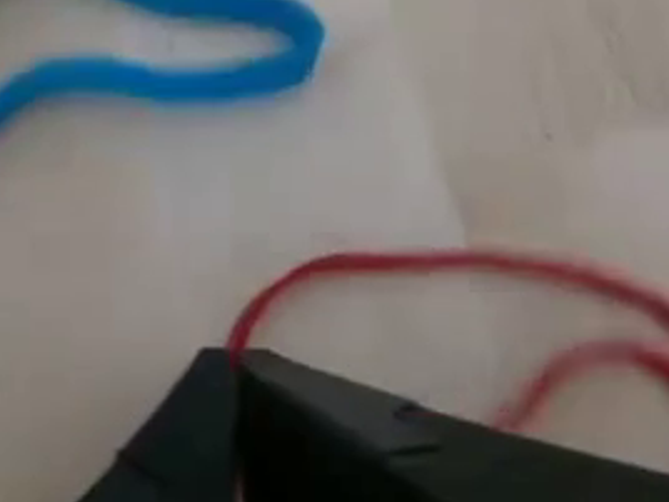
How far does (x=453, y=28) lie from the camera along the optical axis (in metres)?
0.128

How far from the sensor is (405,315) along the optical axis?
0.115 metres

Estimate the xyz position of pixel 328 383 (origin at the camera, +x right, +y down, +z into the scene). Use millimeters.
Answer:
(-1, 15, 96)

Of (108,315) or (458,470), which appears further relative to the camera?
(108,315)

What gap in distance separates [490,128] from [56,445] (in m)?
0.076

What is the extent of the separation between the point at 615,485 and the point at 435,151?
0.210 ft

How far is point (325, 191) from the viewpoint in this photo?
0.116 metres

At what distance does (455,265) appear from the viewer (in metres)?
0.118

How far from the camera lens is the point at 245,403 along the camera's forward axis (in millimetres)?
91

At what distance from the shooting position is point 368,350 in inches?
4.42

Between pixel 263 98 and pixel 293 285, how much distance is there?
1.08 inches

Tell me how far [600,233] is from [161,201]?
0.063 meters

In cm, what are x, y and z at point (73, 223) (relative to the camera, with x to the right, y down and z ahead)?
(-3.5, -0.4, 10.5)

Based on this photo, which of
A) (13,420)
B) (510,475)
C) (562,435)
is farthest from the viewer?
(562,435)

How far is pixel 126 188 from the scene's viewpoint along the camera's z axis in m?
0.108

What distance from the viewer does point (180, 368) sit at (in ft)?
0.342
